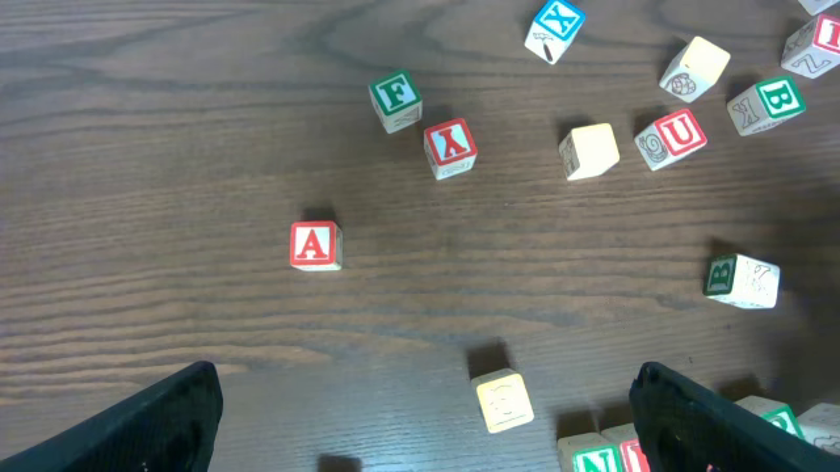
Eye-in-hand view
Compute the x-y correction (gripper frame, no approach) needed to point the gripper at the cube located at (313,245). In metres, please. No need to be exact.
0.07 metres to the left, 0.06 metres down
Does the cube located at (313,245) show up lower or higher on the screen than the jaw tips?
higher
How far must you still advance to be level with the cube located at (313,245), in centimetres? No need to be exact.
18 centimetres
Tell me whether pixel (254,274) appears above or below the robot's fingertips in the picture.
above
